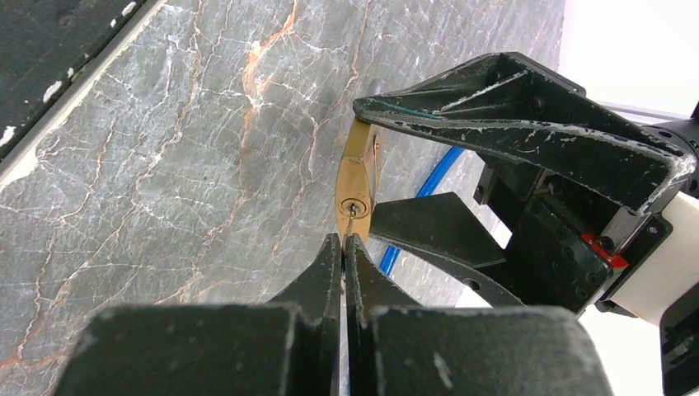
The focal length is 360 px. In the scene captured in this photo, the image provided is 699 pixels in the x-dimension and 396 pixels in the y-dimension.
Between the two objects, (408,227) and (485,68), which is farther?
(408,227)

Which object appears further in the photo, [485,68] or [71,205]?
[485,68]

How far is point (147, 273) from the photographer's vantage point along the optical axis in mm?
177

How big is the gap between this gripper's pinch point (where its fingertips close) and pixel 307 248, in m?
0.127

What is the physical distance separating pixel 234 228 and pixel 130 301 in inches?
2.49

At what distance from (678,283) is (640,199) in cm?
5.1

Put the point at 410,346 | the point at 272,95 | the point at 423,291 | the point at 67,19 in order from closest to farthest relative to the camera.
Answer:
the point at 410,346 → the point at 67,19 → the point at 272,95 → the point at 423,291

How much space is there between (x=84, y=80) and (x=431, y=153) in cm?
31.2

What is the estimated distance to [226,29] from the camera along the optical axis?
0.165 m

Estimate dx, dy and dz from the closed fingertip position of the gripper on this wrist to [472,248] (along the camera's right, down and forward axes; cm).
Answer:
(7.1, 1.1, 4.9)

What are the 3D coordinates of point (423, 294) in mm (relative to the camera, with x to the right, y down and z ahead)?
(111, 140, 525)

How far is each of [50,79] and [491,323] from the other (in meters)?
0.158

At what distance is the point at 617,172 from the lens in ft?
0.393

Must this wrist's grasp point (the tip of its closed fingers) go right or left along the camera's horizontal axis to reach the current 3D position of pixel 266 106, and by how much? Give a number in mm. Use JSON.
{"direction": "left", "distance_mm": 43}

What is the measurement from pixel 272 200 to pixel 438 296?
17.49 inches

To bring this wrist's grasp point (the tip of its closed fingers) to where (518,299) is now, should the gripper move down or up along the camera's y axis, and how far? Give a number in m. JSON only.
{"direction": "down", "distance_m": 0.033}

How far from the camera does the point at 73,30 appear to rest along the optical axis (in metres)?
0.124

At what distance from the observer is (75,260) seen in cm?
15.0

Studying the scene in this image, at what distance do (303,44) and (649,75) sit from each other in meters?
0.777

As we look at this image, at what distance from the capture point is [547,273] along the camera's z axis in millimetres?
174

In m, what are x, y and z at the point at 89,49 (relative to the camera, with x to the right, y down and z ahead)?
(-0.095, -0.055, 0.129)

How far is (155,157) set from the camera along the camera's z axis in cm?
16.1

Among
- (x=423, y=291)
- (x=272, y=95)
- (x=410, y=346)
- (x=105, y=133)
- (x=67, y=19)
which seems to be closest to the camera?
(x=410, y=346)

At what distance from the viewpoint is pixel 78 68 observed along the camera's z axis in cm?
12.9

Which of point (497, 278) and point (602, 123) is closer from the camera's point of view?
point (602, 123)

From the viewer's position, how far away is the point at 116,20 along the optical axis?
5.21 inches

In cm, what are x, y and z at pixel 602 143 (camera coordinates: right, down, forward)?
(8.7, -1.9, 12.1)
